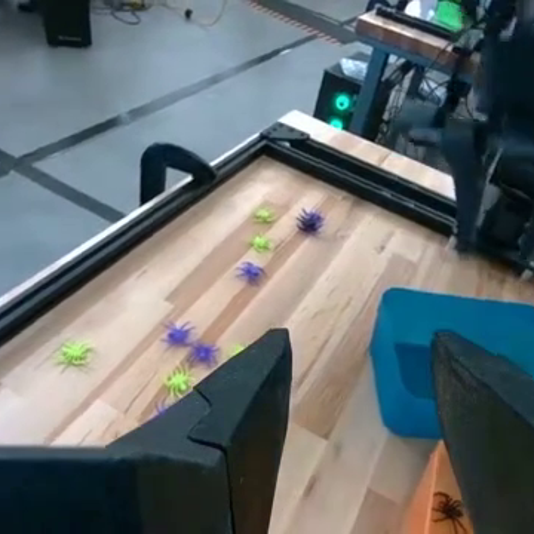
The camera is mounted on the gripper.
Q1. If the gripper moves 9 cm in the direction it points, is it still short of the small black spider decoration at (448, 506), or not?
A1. yes

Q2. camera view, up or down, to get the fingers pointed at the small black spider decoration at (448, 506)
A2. Direction: down.

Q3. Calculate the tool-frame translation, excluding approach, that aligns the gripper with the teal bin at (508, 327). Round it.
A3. Move 18 cm right and 17 cm down.

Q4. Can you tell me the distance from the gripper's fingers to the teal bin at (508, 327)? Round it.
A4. 44 cm from the fingertips.

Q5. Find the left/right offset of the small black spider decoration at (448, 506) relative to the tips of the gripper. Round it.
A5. About 9 cm right, I think.

